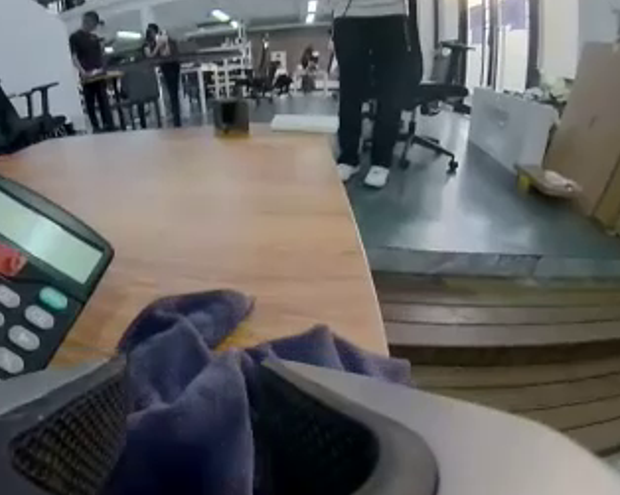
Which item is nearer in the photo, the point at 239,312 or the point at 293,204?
the point at 239,312

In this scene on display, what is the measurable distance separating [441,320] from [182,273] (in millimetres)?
993

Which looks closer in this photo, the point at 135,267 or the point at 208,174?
the point at 135,267

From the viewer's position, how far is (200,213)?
31.6cm

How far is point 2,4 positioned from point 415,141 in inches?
203.22

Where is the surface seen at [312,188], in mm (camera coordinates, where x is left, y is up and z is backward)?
(-6, 76, -393)

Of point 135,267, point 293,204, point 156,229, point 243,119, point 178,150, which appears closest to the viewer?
point 135,267

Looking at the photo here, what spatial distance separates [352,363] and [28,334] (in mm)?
179

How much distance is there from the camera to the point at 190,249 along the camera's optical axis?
0.253m

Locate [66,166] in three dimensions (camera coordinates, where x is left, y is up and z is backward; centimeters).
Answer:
(49.9, 17.0, -46.4)

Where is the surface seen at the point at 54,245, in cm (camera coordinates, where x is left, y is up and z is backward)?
(16.3, -0.2, -14.5)

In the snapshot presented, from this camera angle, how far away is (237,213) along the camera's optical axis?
0.321m

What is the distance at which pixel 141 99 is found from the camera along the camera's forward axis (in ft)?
7.663

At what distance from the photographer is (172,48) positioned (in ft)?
3.880

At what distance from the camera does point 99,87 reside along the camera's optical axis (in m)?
2.443

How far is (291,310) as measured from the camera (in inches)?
8.08

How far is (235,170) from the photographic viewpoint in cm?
44.6

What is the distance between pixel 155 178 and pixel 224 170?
11.2cm

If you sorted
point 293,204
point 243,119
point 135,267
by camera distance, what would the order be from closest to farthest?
point 135,267 → point 293,204 → point 243,119

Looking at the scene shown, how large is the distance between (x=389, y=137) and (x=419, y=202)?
46.4 cm

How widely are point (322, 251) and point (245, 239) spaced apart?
0.233 feet

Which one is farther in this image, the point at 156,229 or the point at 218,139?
the point at 218,139

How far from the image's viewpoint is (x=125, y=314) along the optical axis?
0.176 meters
